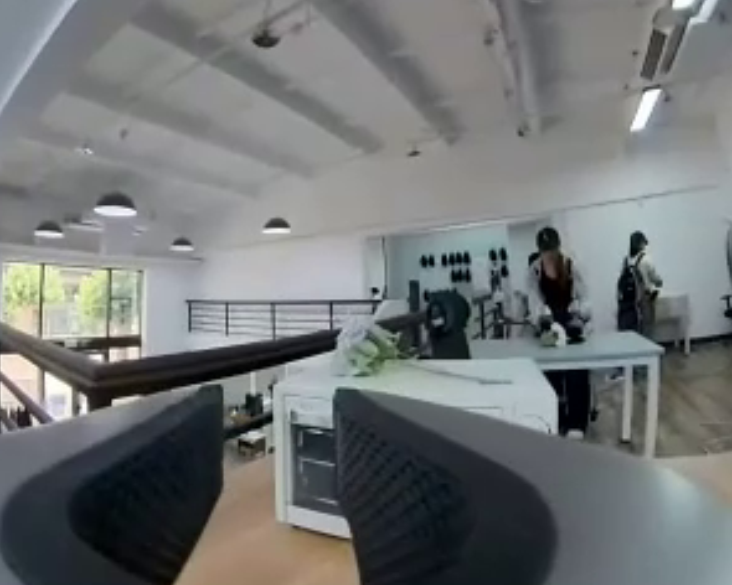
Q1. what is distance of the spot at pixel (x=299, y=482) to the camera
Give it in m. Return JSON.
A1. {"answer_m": 0.645}

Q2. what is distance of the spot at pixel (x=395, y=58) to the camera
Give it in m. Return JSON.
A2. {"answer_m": 3.783}

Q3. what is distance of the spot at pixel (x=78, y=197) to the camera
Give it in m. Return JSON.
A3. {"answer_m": 5.969}

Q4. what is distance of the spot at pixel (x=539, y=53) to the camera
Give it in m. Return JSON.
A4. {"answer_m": 3.607}

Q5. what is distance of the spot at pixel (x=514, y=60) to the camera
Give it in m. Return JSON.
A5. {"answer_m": 3.555}

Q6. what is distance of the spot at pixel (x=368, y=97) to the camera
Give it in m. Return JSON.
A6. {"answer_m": 4.820}

